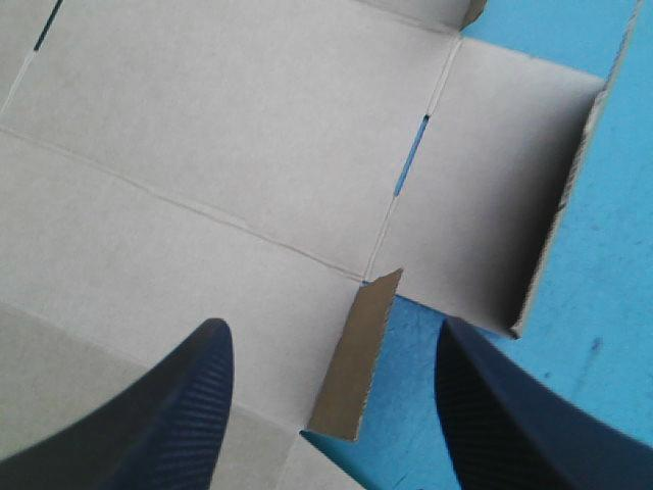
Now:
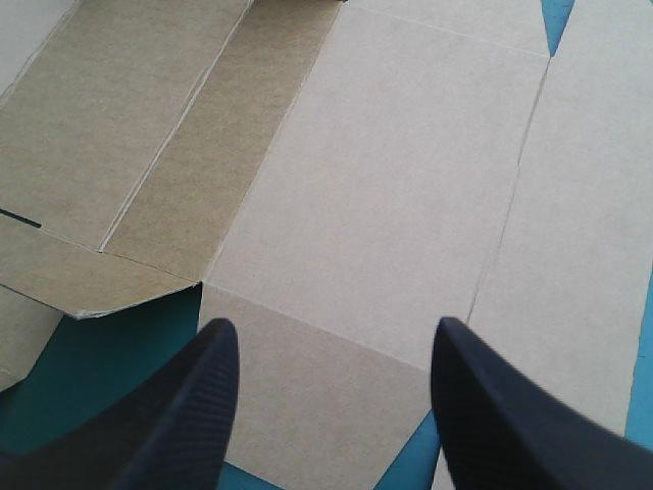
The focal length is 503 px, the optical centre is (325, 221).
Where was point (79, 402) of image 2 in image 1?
out of view
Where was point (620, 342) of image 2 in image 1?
out of view
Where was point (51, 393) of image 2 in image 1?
out of view
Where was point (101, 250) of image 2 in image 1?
out of view
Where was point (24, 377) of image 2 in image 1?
out of view
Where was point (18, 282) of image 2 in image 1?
out of view
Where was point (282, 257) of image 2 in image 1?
out of view
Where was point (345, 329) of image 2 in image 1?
out of view
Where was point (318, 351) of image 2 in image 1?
out of view
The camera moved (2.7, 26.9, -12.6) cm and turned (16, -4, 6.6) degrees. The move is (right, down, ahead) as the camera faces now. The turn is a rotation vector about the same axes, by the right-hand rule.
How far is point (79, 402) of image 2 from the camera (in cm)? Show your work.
Match in image 1: out of view, so can't triangulate
Depth by eye ≈ 35.1 cm
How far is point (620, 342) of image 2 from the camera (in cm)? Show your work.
Match in image 1: out of view, so can't triangulate
Depth by eye ≈ 32.4 cm
